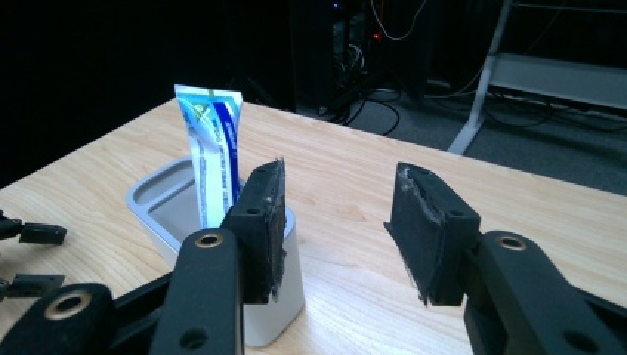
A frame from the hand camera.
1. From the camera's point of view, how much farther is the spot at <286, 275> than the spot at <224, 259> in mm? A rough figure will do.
183 mm.
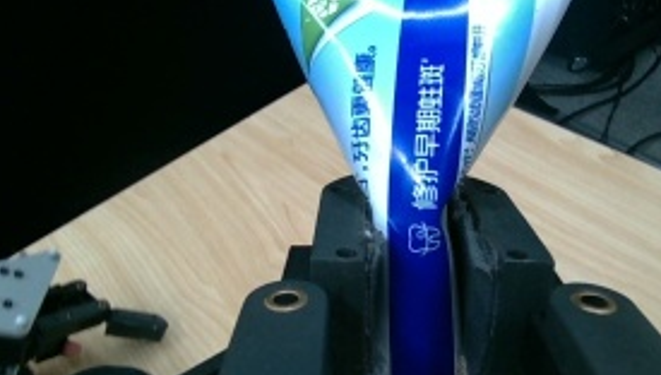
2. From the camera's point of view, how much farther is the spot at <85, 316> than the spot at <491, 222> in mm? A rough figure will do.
277 mm.
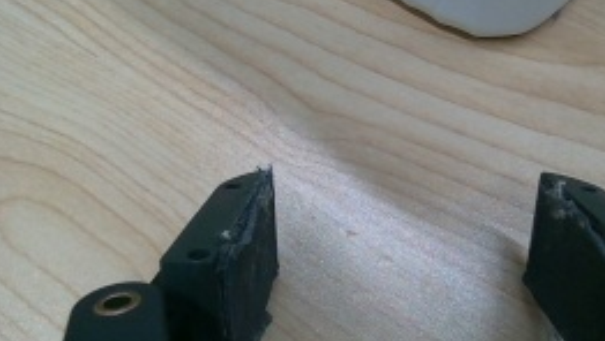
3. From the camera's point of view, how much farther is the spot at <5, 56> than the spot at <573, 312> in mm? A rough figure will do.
76 mm.
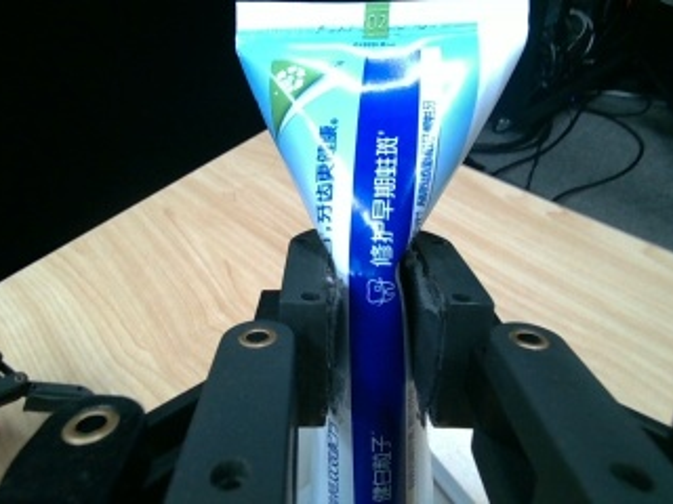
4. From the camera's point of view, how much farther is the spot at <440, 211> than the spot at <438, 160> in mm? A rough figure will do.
318 mm.
